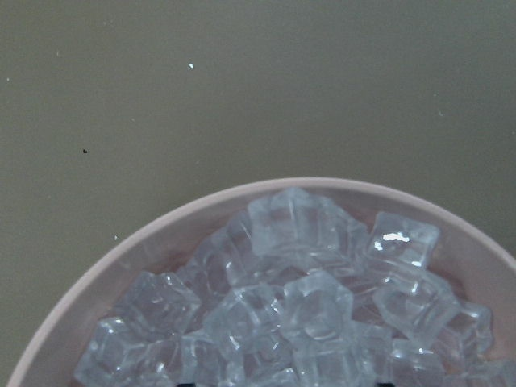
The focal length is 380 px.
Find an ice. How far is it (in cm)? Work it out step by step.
Location: (318, 302)
Edge pixels: (282, 315), (351, 298)
Span in pixels = √((351 − 282)² + (315 − 298)²) = 71 px
Real span ≈ 2.9 cm
Distance from the camera = focal length × real span ÷ span in pixels = 380 × 2.9 ÷ 71 = 15.5 cm
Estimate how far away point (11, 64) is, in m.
0.22
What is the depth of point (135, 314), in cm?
14.4
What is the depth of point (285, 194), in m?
0.12
